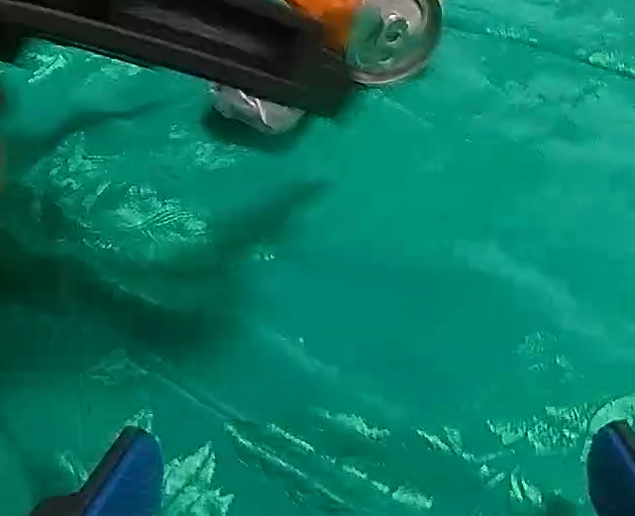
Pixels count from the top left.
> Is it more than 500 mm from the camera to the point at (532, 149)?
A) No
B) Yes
A
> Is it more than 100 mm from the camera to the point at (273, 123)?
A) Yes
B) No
A
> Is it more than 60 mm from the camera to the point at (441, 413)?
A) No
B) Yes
B
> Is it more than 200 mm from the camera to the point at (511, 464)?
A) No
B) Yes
A
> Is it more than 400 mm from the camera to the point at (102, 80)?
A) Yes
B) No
B
